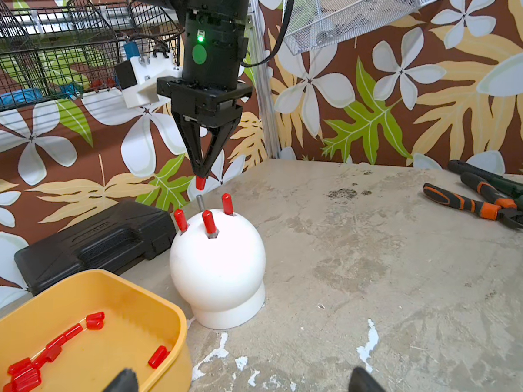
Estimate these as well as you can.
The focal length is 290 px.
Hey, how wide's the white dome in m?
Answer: 0.110 m.
